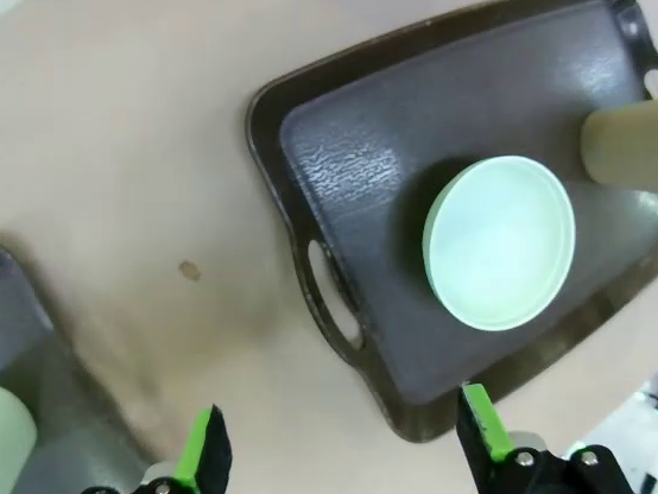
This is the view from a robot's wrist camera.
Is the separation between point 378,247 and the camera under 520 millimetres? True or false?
True
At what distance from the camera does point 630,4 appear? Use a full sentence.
Seen from the camera, point 630,4 lies at a depth of 299 millimetres.
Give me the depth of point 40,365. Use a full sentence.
The z-distance from the camera to point 40,365 is 246 millimetres.
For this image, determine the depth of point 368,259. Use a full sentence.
The estimated depth of point 368,259 from the camera is 295 millimetres.
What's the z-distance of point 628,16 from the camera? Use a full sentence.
From the look of it, point 628,16 is 302 millimetres from the camera.
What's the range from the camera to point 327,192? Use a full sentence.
Point 327,192 sits 281 millimetres from the camera.
